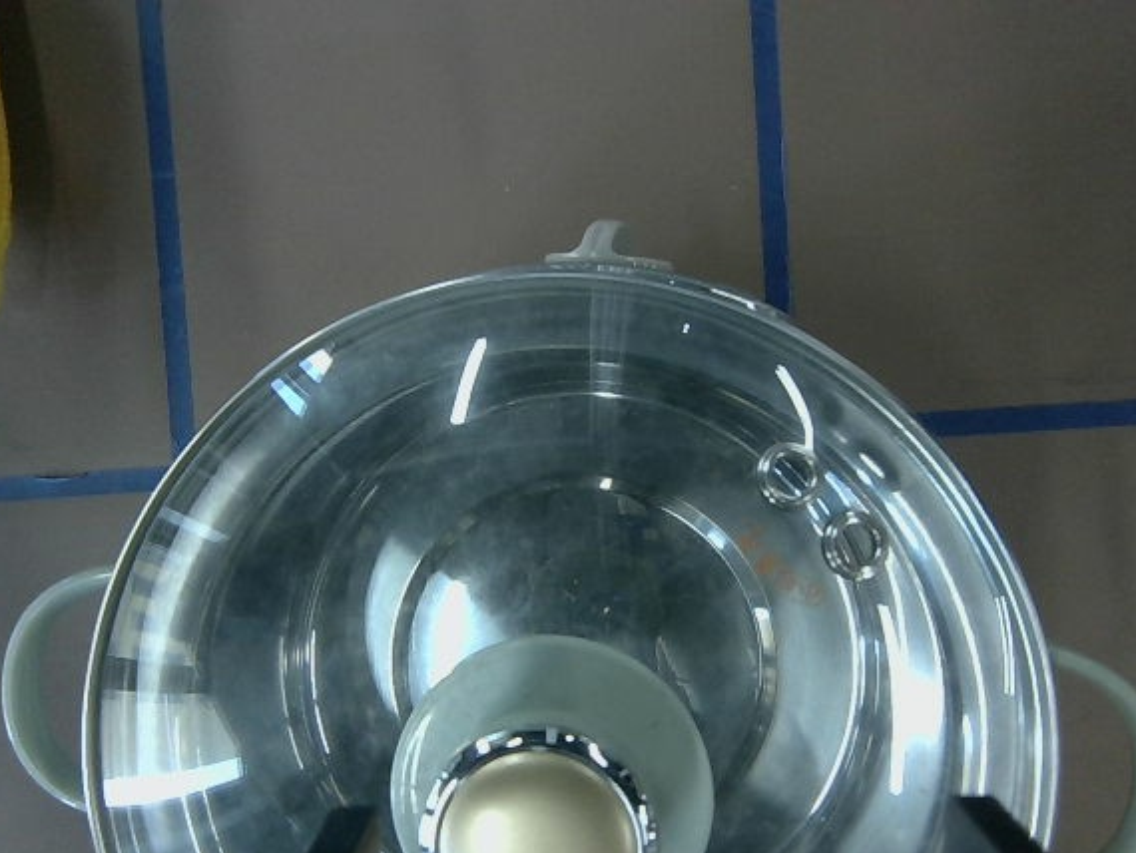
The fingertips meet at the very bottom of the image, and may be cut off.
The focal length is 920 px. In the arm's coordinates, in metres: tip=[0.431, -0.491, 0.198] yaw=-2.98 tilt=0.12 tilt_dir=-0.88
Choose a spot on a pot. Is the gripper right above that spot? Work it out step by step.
Pot: at (553, 513)
Going straight down, the gripper lands at: (655, 775)
Gap right in the picture ≈ -0.032 m
Gap up in the picture ≈ 0.049 m
Picture right, in the arm's axes = (cos(yaw), sin(yaw)) = (cos(-2.98), sin(-2.98)) = (-0.987, -0.161)
Picture up, in the arm's axes = (-sin(yaw), cos(yaw)) = (0.161, -0.987)
Move = gap right · picture right + gap up · picture up = -0.032 · (-0.987, -0.161) + 0.049 · (0.161, -0.987) = (0.039, -0.043) m
Target = tip + move = (0.431, -0.491) + (0.039, -0.043) = (0.470, -0.534) m
Length of the move = √(0.039² + (-0.043)²) = 0.058 m
Lined up (within 0.02 m)? 0.058 ≥ 0.02, so no
